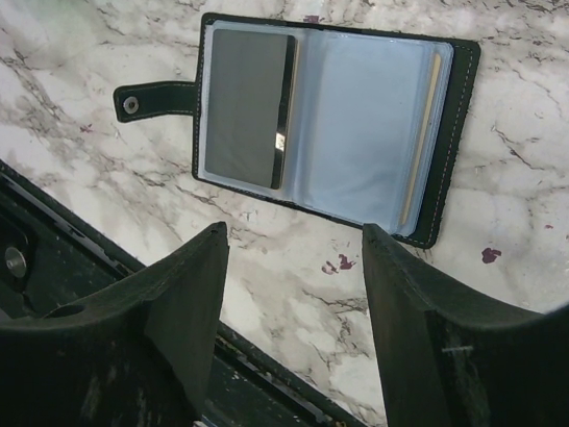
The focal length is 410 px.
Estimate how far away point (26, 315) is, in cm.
39.1
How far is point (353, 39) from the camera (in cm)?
19.9
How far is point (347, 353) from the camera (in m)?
0.252
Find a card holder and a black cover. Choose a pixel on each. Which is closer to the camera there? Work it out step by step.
Card holder: pixel (332, 122), depth ≈ 21.3 cm
Black cover: pixel (152, 94), depth ≈ 24.1 cm
Comparison: 21.3 < 24.1
Answer: card holder
